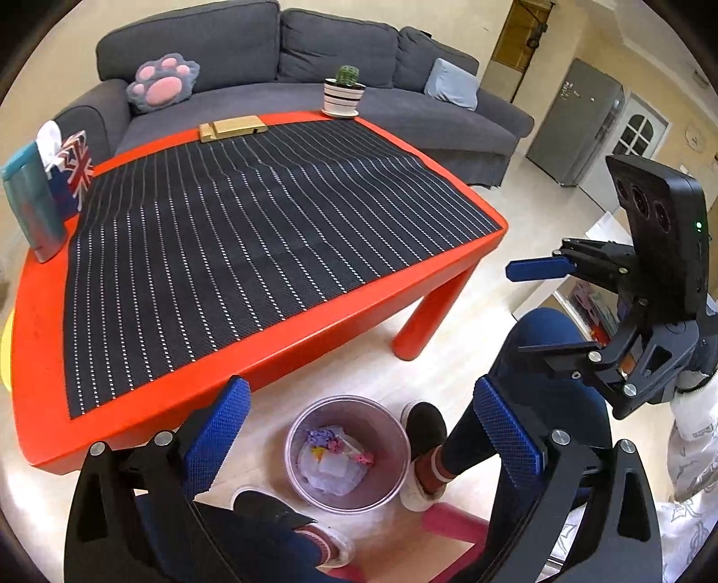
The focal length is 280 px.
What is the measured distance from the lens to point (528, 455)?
0.063 metres

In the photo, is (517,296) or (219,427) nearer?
(219,427)

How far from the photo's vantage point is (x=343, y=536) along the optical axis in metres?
0.451

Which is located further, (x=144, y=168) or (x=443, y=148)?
(x=443, y=148)

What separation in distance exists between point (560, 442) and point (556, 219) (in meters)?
2.341

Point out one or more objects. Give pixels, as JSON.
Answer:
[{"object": "paw-shaped cushion", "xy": [164, 83]}]

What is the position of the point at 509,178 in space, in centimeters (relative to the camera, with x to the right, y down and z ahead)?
(124.2, -105.0, 191.1)

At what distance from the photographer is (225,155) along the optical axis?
353 mm

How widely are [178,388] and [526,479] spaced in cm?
20.9

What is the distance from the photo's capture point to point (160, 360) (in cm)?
16.8

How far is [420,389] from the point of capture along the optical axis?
0.709 metres

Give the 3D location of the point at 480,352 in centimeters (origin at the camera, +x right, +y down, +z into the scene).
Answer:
(38.4, 15.7, 82.4)

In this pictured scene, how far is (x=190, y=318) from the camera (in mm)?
194

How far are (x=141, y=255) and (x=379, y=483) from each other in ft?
1.705

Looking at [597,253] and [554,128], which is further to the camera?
[554,128]

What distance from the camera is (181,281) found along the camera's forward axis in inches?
8.34

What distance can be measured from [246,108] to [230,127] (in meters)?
0.329

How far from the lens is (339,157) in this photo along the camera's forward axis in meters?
0.397
